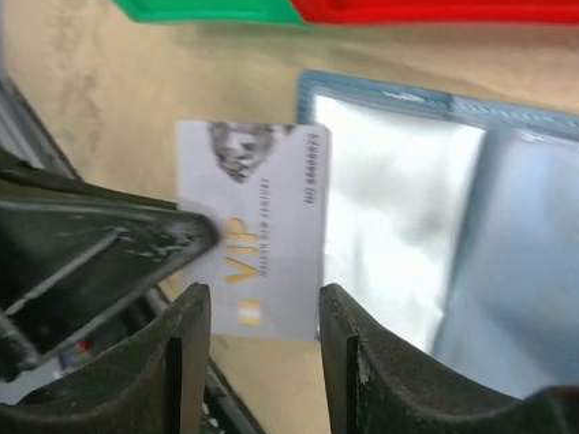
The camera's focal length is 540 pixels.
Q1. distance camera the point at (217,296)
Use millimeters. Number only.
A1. 209

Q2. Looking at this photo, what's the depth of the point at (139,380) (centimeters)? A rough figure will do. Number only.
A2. 8

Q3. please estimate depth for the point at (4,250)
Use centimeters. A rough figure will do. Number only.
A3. 19

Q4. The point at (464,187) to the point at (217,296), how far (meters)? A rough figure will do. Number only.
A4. 0.10

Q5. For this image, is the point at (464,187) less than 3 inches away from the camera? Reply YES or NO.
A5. NO.

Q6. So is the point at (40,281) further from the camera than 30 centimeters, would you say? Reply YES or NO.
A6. NO.

